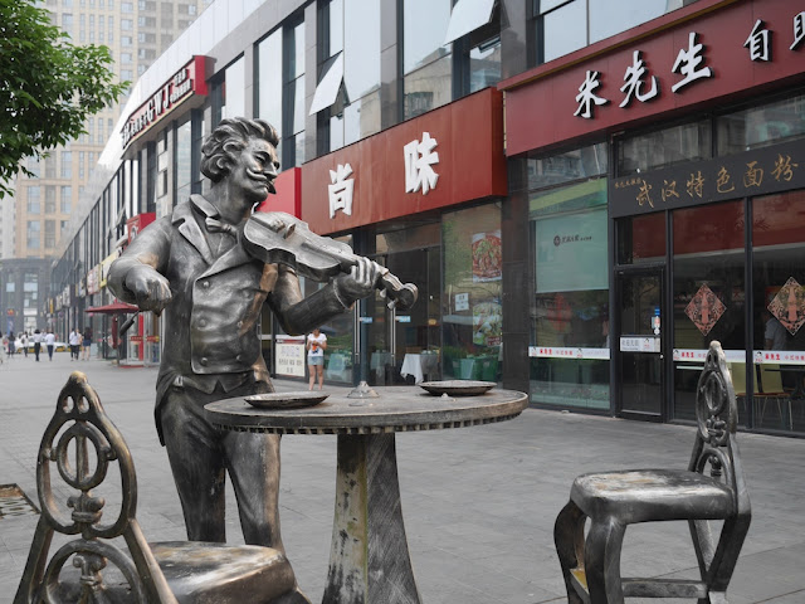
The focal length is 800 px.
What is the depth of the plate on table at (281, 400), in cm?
271.9
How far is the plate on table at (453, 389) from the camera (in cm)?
305.9
